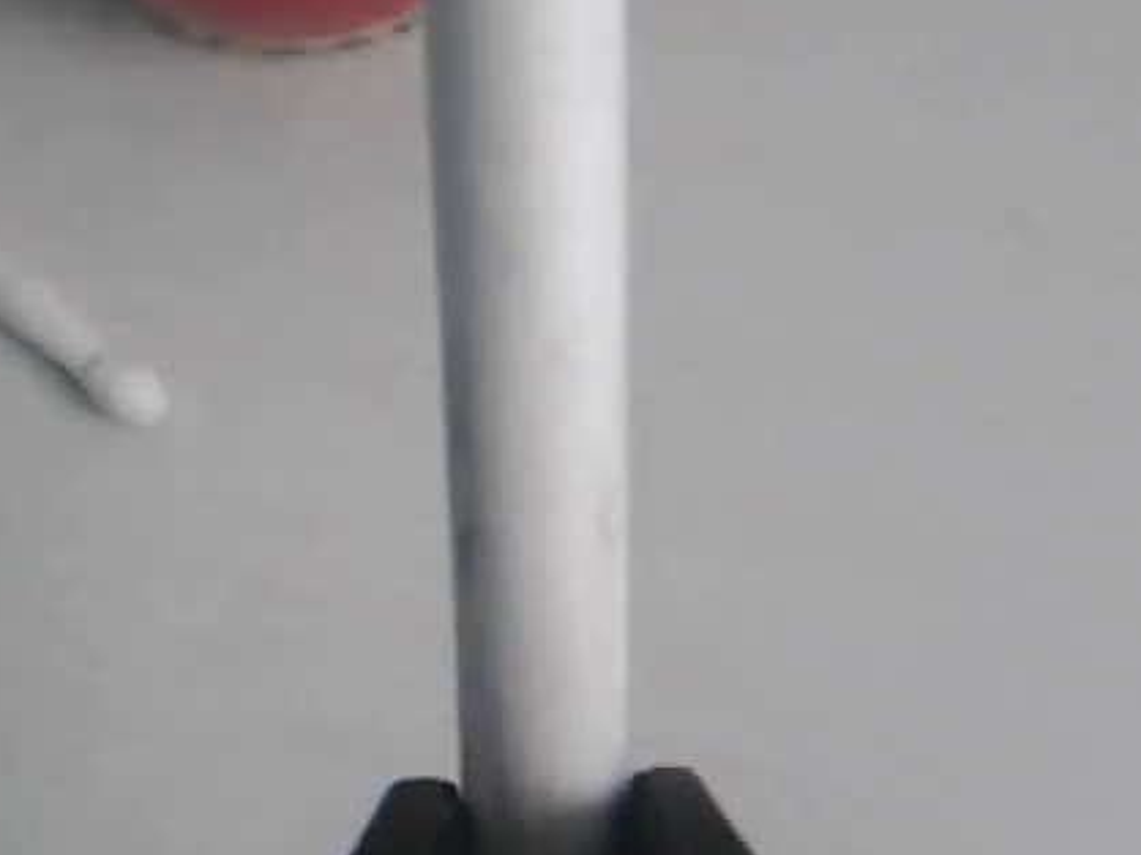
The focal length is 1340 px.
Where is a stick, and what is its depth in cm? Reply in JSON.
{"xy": [528, 36], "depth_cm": 8.7}
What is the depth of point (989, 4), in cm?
30.7
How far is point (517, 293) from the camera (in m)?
0.091
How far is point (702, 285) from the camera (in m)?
0.301
